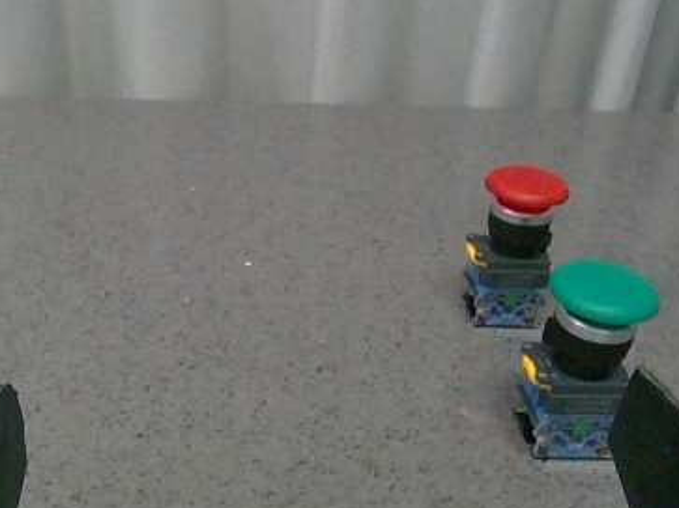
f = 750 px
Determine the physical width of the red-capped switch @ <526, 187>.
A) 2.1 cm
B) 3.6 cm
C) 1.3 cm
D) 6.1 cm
B) 3.6 cm
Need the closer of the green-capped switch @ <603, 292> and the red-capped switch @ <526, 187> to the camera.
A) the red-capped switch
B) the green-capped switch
B) the green-capped switch
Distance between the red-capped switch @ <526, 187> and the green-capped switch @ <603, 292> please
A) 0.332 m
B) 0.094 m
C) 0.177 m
B) 0.094 m
